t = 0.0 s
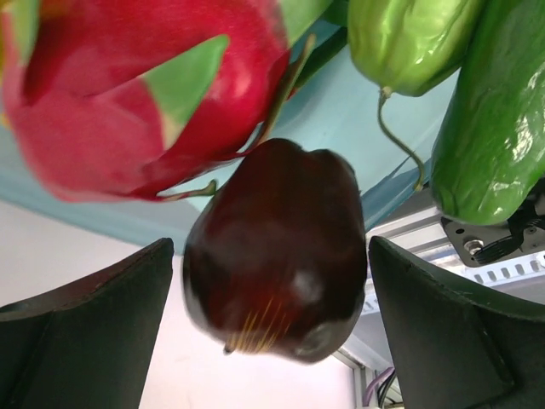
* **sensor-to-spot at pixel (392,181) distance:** 0.229 m
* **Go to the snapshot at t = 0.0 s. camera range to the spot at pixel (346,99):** 0.186 m
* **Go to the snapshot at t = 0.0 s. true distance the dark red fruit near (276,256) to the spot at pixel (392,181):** 0.156 m
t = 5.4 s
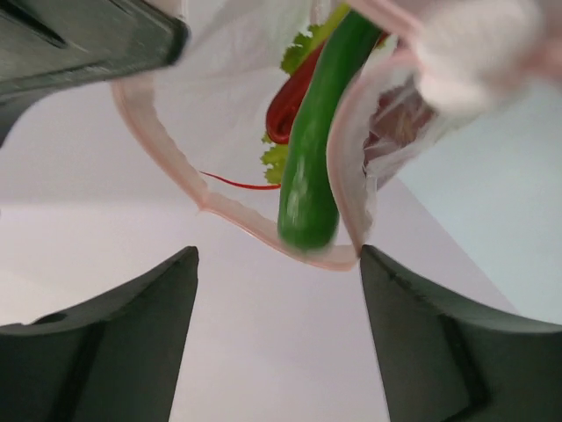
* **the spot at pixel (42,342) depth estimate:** 0.052 m
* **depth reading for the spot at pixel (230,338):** 0.648 m
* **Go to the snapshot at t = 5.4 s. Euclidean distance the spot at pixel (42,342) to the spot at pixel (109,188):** 0.712 m
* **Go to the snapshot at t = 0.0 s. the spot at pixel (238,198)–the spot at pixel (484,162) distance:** 0.073 m
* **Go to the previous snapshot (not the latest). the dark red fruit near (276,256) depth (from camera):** 0.099 m
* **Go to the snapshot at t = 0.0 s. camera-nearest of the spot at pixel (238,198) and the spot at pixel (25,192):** the spot at pixel (238,198)
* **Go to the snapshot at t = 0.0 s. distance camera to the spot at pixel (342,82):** 0.175 m
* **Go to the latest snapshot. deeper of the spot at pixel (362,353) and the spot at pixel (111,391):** the spot at pixel (362,353)
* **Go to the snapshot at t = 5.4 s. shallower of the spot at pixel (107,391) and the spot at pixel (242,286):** the spot at pixel (107,391)
